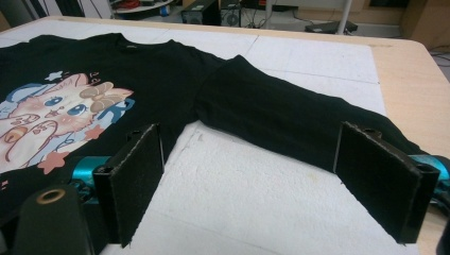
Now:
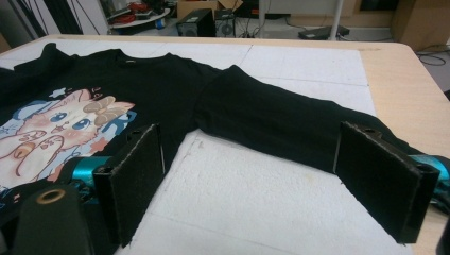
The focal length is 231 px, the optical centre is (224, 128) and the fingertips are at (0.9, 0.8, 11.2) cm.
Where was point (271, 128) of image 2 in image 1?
[275, 123]
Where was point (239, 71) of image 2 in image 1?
[244, 62]
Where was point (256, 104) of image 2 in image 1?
[260, 97]
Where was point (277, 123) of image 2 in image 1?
[281, 118]
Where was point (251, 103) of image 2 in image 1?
[254, 96]
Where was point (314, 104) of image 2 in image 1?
[321, 100]
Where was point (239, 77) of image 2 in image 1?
[243, 68]
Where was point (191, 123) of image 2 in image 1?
[191, 114]
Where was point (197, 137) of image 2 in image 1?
[197, 129]
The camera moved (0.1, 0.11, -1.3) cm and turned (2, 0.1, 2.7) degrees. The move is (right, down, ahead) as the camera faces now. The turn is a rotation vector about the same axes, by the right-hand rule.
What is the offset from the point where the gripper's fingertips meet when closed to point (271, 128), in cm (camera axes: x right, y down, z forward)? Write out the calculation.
Match in image 1: (275, 123)
Lens distortion: small
Corrected for the turn = (275, 123) rotated by (-2, -0.1, -2.7) degrees = (274, 129)
Parallax in x = 274 - 271 = 3 px, too small to triangulate
Depth ≈ 26.2 cm
Right of the camera = (x - centre x) * depth / focal length = (271 - 224) * 26.2 / 231 = 5.3 cm
Down from the camera = (y - centre y) * depth / focal length = (128 - 128) * 26.2 / 231 = 0.0 cm
From the fingertips = (right, down, depth) - fingertips = (5.3, 0.0, 26.2) - (0.9, 0.8, 11.2) = (4.4, -0.8, 15.0) cm
Would the fingertips close on that exact spot? no
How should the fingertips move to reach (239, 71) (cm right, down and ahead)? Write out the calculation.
Match in image 1: (244, 62)
Lens distortion: small
Corrected for the turn = (244, 62) rotated by (-2, -0.1, -2.7) degrees = (240, 70)
Parallax in x = 240 - 239 = 1 px, too small to triangulate
Depth ≈ 34.7 cm
Right of the camera = (x - centre x) * depth / focal length = (239 - 224) * 34.7 / 231 = 2.3 cm
Down from the camera = (y - centre y) * depth / focal length = (71 - 128) * 34.7 / 231 = -8.6 cm
From the fingertips = (right, down, depth) - fingertips = (2.3, -8.6, 34.7) - (0.9, 0.8, 11.2) = (1.4, -9.4, 23.5) cm
Would the fingertips close on that exact spot? no
